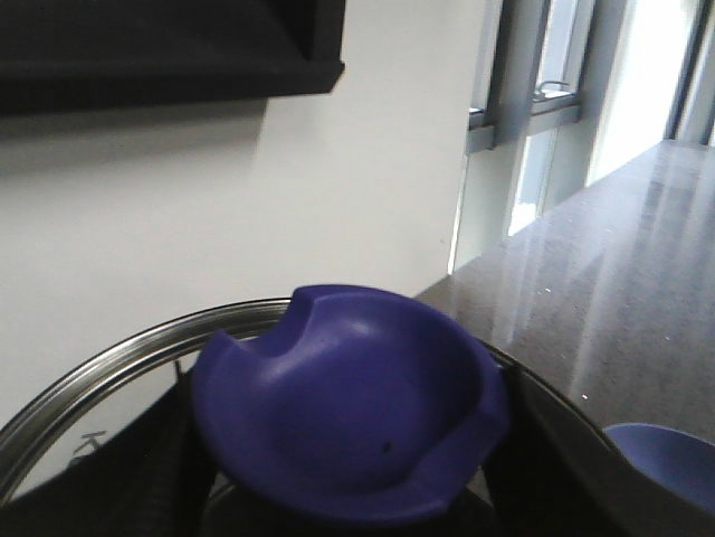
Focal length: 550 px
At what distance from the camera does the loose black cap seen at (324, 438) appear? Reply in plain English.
The camera can't see the loose black cap from here.

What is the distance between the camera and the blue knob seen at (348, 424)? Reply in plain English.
Judging by eye, the blue knob seen at (348, 424) is 0.11 m from the camera.

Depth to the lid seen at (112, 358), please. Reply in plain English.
Judging by eye, the lid seen at (112, 358) is 0.18 m from the camera.

